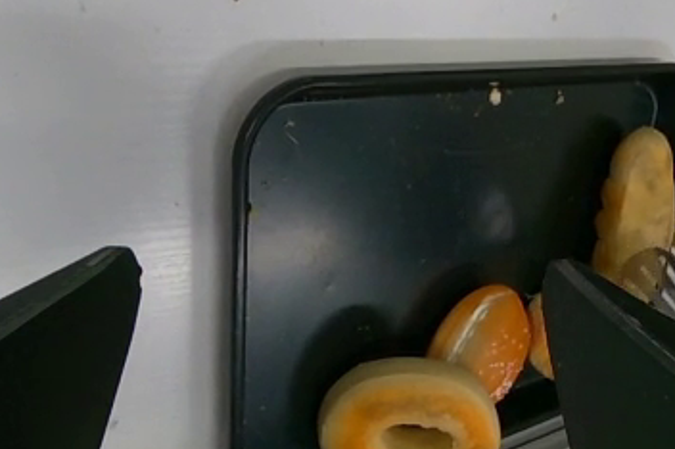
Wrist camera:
gap fingertips the tray seen at (x=394, y=192) (inches):
10.0
left or right the doughnut seen at (x=411, y=436):
right
